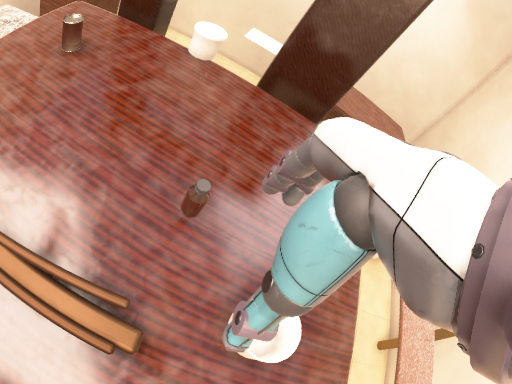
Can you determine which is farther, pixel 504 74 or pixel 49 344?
pixel 504 74

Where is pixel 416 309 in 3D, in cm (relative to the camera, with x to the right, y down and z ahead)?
(5.0, 3.7, 6.7)

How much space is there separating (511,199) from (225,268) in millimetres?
446

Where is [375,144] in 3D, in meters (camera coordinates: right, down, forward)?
(0.047, -0.019, 0.096)

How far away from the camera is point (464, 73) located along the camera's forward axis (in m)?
1.711

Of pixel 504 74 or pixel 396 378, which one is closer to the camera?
pixel 396 378

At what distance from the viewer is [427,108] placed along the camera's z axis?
210.5 cm

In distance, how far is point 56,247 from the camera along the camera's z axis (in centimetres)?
32.6

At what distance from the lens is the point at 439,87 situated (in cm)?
191.0

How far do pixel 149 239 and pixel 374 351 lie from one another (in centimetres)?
172.8

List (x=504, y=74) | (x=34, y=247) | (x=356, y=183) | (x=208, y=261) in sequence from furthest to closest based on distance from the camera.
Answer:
(x=504, y=74), (x=208, y=261), (x=34, y=247), (x=356, y=183)

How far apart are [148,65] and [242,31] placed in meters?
1.838

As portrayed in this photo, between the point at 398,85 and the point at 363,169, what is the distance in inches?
99.05

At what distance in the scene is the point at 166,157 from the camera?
509 mm

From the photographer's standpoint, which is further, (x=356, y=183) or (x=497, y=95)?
(x=497, y=95)

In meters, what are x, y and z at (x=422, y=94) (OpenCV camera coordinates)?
(1.546, -0.905, 2.026)

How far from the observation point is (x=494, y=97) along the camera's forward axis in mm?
1508

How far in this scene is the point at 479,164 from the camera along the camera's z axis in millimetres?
1503

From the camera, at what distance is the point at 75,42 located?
49.8cm

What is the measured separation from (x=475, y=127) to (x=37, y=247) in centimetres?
262.6

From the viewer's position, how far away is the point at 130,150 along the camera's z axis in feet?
1.560

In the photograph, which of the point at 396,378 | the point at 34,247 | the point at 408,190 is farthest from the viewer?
the point at 396,378

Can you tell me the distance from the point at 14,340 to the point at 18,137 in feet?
1.187
